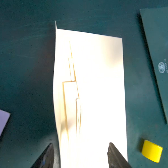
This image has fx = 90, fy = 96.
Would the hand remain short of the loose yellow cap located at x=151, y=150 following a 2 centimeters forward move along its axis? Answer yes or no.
yes
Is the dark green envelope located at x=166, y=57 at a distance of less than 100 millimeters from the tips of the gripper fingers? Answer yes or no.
no
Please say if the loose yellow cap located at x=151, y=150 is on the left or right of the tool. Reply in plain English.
Horizontally, the loose yellow cap located at x=151, y=150 is offset from the gripper to the right.
